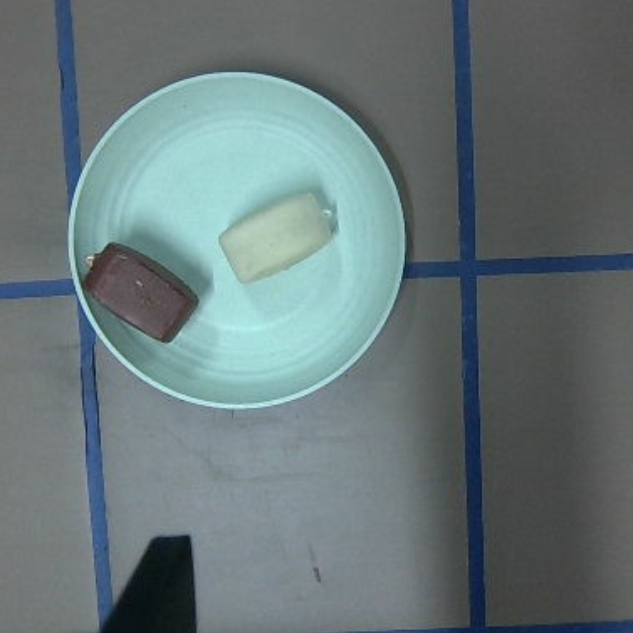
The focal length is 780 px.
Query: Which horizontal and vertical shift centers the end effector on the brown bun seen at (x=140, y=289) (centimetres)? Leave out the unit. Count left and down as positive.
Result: [+14.2, -1.8]
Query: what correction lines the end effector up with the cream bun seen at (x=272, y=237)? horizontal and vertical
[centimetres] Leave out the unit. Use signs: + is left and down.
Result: [+6.6, -4.7]
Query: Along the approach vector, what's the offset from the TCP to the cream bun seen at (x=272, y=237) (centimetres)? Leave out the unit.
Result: 29.3
